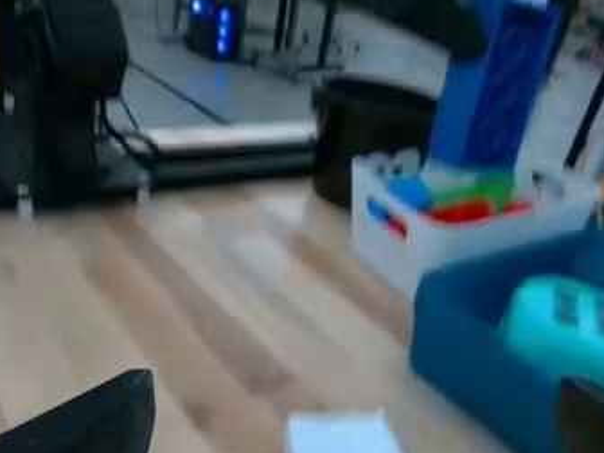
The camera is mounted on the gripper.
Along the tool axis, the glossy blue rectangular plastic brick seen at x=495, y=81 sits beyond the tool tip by 13.2 centimetres.
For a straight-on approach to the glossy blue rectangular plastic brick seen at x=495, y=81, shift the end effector 6.0 centimetres to the right and 5.5 centimetres up.
